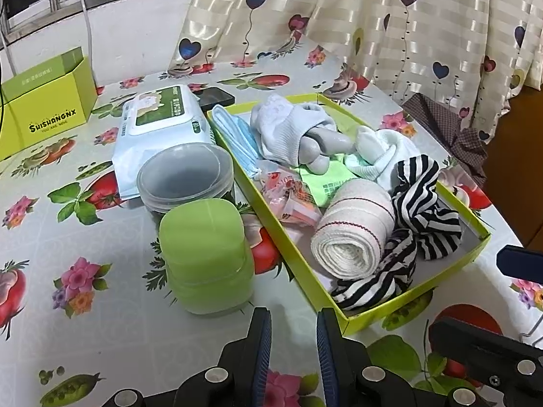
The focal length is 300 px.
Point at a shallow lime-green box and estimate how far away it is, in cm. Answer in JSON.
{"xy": [429, 282], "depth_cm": 18.1}
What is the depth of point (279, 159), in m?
0.248
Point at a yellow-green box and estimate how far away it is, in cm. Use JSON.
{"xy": [56, 107], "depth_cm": 33.4}
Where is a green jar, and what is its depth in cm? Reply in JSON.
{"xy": [205, 249], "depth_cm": 15.0}
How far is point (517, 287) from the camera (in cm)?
21.0
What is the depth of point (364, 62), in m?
0.572
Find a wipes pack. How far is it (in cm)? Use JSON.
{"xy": [164, 118], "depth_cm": 23.9}
